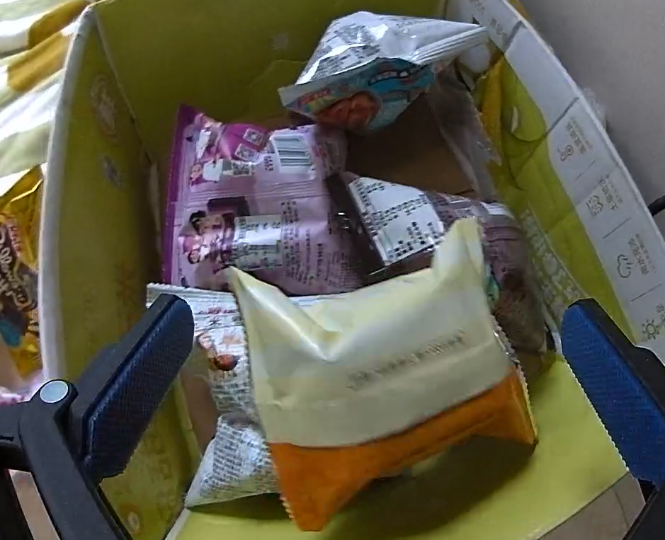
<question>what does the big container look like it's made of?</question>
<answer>cardboard</answer>
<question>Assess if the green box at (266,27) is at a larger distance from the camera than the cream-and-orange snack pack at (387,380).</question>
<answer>yes</answer>
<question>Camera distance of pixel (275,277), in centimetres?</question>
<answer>21.1 centimetres</answer>
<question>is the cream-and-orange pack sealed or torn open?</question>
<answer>looks sealed</answer>
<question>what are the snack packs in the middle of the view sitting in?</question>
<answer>a yellow-green box</answer>
